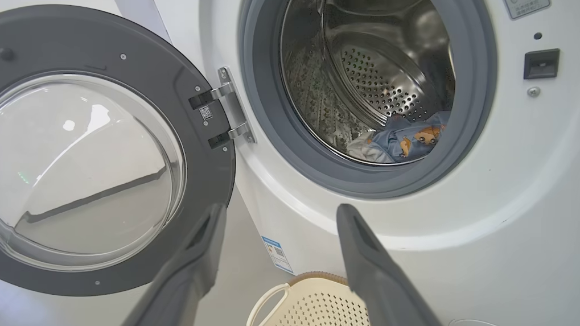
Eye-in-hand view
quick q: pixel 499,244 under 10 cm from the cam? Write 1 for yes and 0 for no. 0
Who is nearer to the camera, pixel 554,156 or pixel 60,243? Pixel 554,156.
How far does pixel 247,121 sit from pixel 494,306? 39.6 cm.
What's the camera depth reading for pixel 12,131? 30.0 cm.
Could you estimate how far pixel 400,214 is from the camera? 36.7 cm.
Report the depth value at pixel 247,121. 43.4 cm.
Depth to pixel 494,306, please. 33.2 cm.
